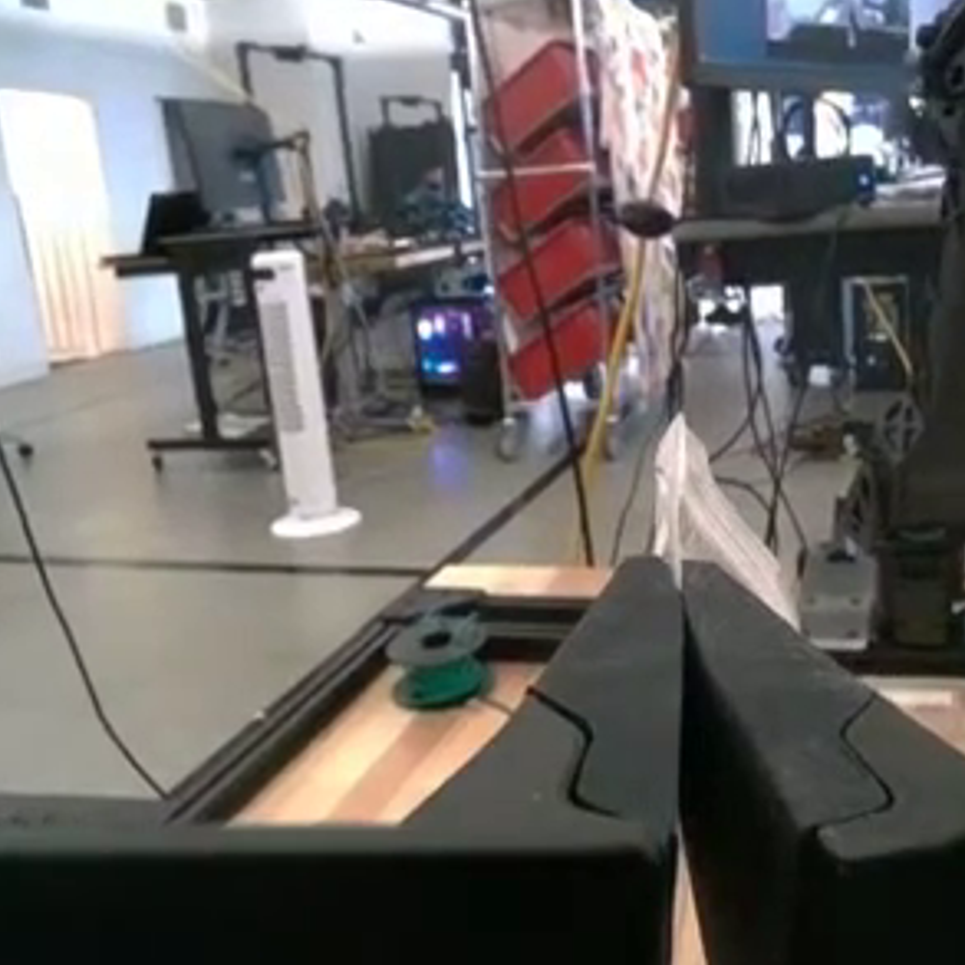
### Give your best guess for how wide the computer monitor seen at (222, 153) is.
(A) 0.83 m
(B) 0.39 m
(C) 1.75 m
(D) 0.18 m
B

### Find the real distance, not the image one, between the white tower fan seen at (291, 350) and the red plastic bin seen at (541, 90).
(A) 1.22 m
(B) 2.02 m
A

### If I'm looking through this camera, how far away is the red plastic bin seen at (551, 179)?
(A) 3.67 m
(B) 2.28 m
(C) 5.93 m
A

